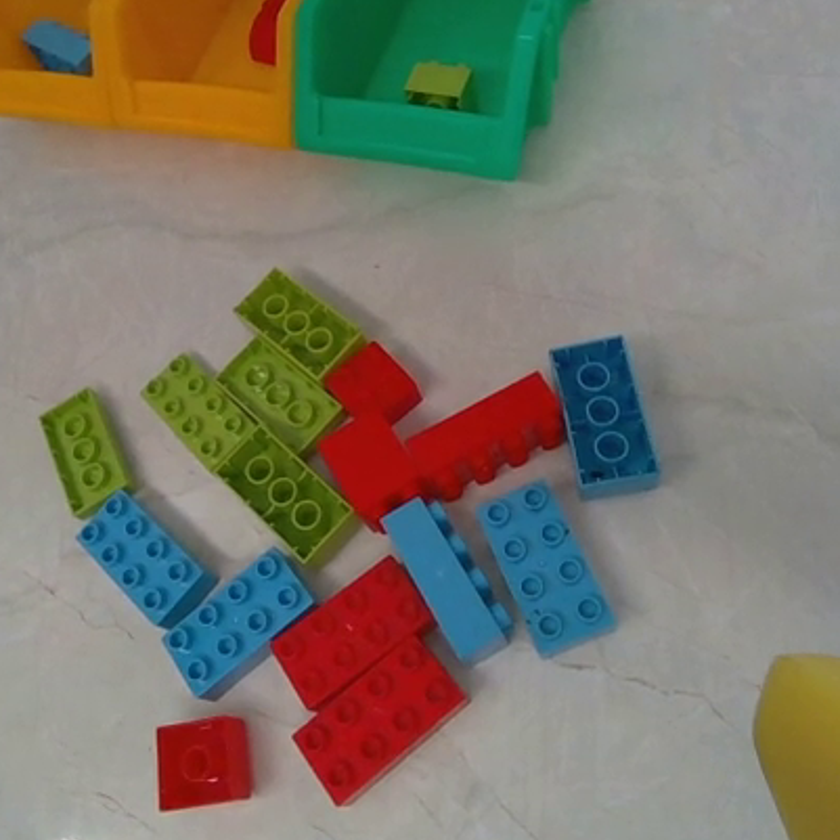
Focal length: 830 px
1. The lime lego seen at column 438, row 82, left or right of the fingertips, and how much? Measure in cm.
5.2 centimeters to the right to line up with the lime lego seen at column 438, row 82.
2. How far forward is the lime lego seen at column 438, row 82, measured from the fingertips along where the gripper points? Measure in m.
Around 0.382 meters to go.
